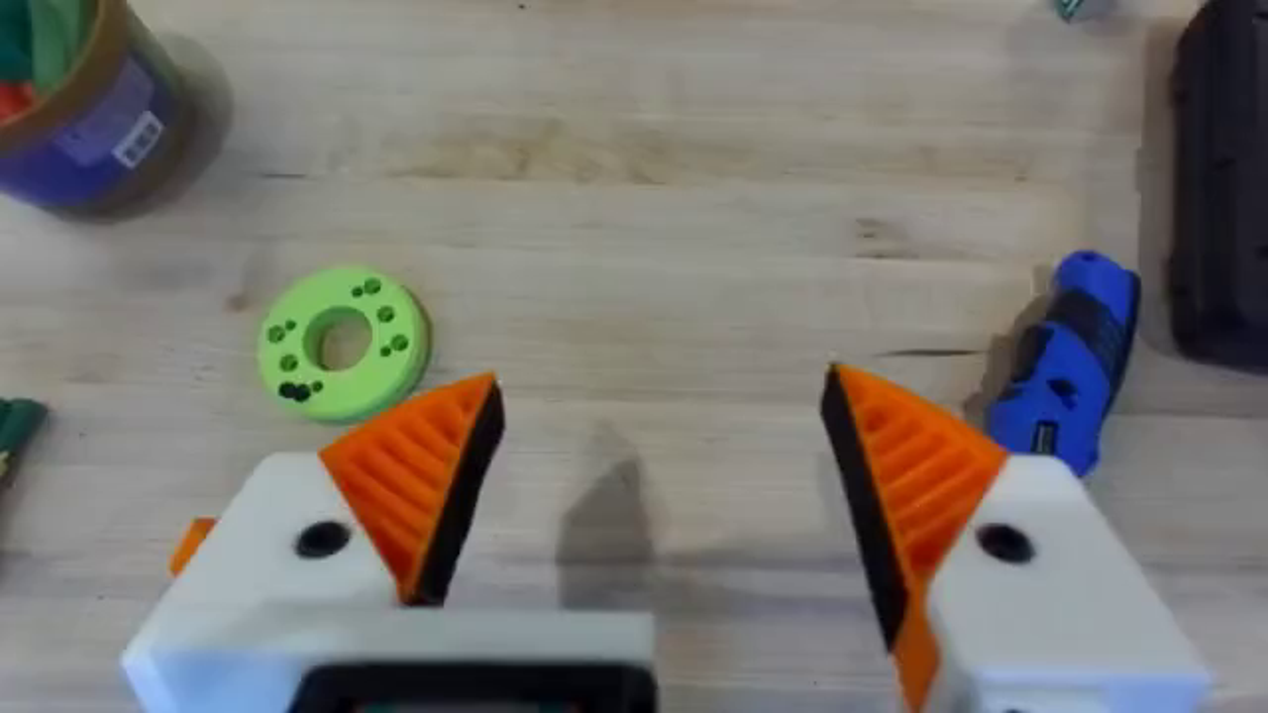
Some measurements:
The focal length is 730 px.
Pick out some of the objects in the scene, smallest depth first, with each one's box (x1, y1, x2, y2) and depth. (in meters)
blue cordless screwdriver: [987, 252, 1141, 477]; 0.375 m
black plastic case: [1169, 0, 1268, 370]; 0.387 m
dark green tool: [0, 398, 48, 487]; 0.394 m
green plastic ring: [258, 265, 432, 422]; 0.397 m

